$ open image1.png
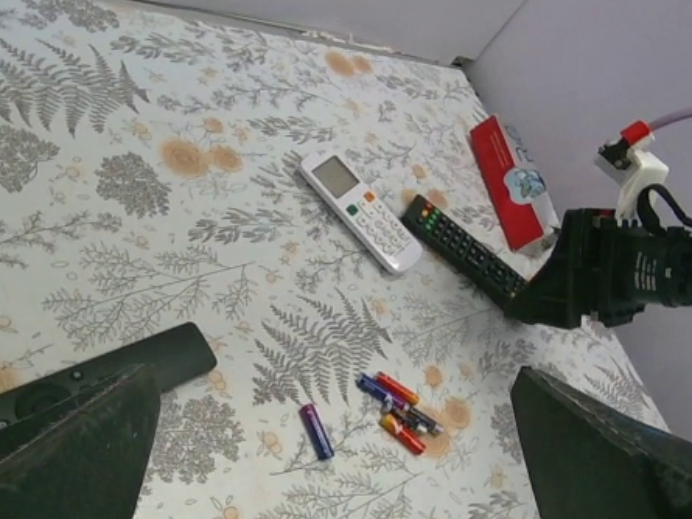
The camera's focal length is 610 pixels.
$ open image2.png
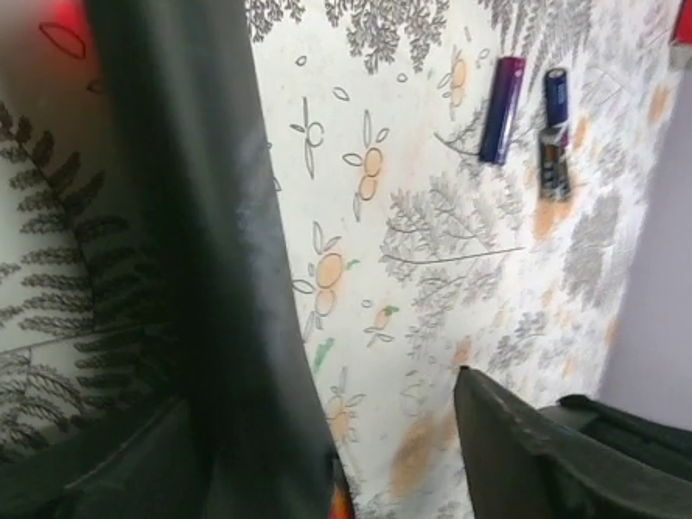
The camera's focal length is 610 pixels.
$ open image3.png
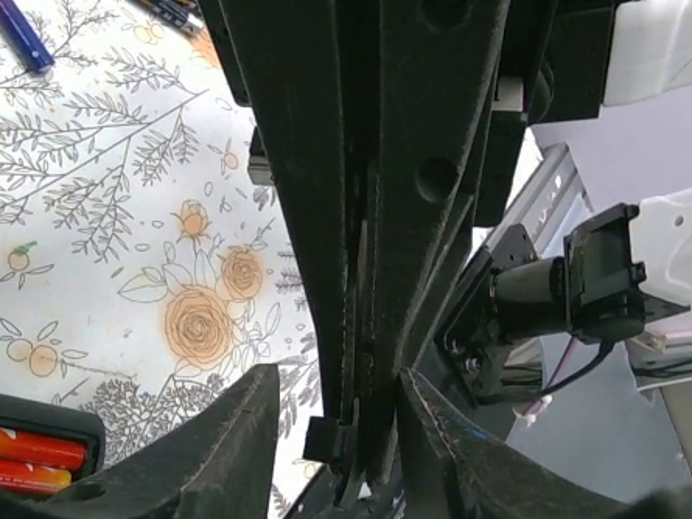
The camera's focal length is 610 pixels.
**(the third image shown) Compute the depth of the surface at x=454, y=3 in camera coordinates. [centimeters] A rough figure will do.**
approx. 10 cm

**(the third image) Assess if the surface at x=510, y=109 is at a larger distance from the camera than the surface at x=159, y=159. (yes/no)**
no

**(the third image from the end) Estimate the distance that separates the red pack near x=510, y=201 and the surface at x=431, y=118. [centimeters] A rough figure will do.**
approx. 15 cm

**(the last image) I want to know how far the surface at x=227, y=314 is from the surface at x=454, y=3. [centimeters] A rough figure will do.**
approx. 24 cm

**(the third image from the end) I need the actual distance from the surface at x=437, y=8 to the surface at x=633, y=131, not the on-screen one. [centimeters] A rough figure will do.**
approx. 41 cm

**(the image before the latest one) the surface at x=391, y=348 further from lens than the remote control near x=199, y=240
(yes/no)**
yes

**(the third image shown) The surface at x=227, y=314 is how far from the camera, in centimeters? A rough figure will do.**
approx. 32 cm

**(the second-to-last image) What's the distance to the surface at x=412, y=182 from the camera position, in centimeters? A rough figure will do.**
approx. 22 cm

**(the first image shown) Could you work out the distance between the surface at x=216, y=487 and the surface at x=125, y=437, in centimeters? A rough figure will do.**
approx. 29 cm

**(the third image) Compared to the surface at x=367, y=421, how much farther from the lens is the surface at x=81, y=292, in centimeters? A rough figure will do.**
approx. 12 cm

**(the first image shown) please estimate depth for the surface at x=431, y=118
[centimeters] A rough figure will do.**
approx. 79 cm

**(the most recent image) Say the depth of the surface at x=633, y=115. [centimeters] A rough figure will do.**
approx. 68 cm

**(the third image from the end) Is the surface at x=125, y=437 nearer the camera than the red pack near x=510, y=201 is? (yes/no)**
yes

